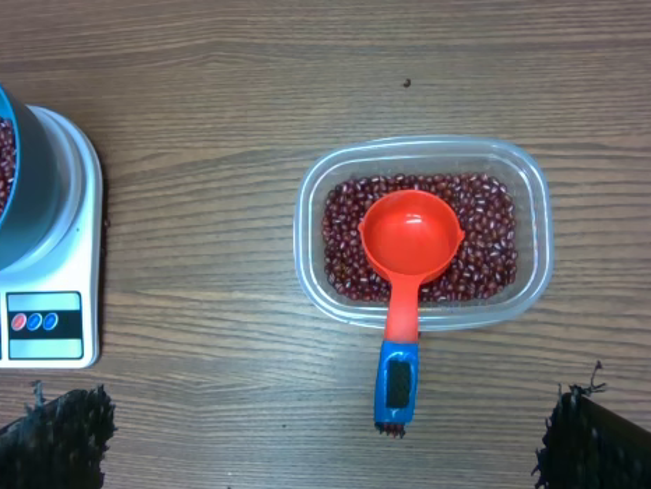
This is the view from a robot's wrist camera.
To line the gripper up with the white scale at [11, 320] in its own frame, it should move 267 millimetres left and 136 millimetres down.
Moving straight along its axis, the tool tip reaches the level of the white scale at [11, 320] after 239 millimetres.
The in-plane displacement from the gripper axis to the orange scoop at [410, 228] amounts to 52 millimetres right and 46 millimetres down.
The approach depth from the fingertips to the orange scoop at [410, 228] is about 220 millimetres.
